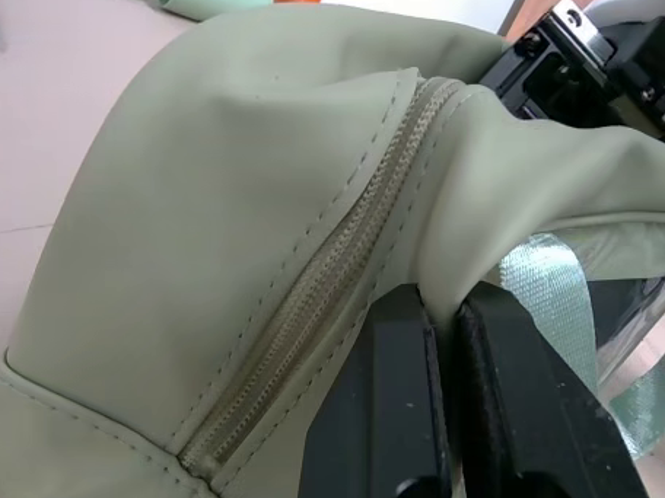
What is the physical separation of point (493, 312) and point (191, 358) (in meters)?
0.06

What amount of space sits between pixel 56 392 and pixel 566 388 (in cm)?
10.5

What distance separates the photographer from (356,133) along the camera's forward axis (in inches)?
4.06

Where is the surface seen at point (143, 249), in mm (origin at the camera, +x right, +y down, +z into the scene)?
(-37, 0, 117)

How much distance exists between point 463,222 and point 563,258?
0.02 m

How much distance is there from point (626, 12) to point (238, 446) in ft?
0.54

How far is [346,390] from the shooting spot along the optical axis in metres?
0.07

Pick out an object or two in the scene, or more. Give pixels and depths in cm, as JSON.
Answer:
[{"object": "zipper", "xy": [321, 313], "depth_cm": 10.5}]

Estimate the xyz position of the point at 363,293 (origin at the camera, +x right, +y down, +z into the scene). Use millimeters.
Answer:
(6, 8, 103)

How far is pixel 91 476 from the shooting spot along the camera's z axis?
0.411 ft

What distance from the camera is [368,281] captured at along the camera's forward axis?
10.3cm

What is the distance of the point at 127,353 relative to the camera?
0.12 m

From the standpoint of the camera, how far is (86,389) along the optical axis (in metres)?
0.12

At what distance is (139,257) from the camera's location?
0.385 ft

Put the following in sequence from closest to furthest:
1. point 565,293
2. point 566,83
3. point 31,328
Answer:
point 565,293, point 31,328, point 566,83

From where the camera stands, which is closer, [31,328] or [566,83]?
[31,328]

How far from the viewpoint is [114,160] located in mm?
122
